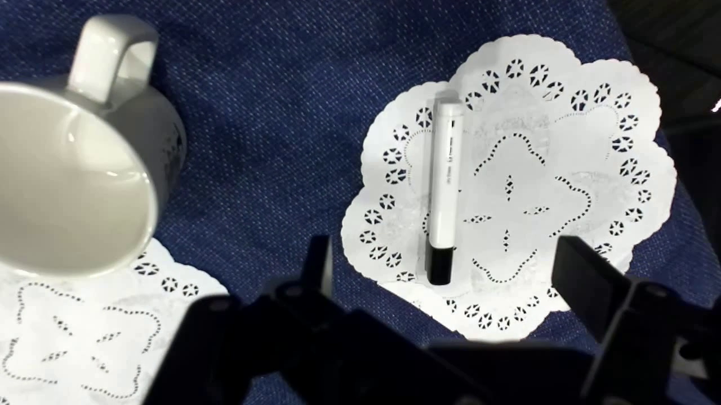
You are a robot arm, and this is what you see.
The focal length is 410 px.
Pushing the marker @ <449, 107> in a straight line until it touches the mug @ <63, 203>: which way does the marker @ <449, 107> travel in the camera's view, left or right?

left

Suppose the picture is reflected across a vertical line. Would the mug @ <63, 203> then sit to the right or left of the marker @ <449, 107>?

right

